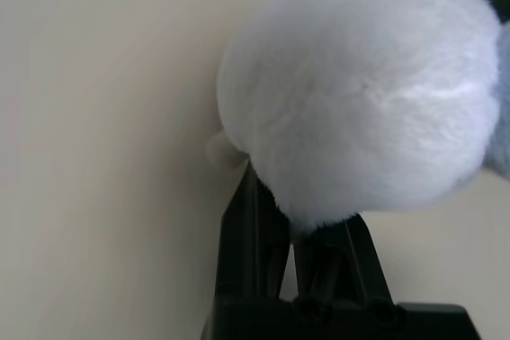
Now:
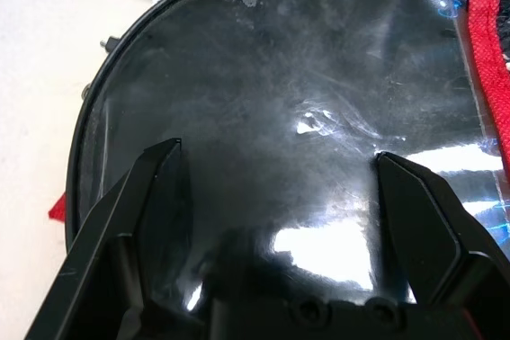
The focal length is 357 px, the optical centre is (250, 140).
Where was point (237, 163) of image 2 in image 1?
out of view
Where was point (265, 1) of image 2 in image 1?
out of view
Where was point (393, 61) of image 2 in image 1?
out of view
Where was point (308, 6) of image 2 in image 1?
out of view
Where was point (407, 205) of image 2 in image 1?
on the gripper
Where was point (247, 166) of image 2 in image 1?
out of view
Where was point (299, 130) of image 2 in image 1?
out of view
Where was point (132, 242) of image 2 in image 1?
on the gripper
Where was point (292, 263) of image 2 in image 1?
out of view
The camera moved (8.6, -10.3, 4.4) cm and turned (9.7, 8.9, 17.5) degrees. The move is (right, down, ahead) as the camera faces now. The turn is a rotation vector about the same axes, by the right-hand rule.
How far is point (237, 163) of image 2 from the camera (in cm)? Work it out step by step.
In image 1: out of view, so can't triangulate
Depth ≈ 12.9 cm
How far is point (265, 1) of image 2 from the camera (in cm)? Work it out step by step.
In image 1: out of view, so can't triangulate
Depth ≈ 14.7 cm
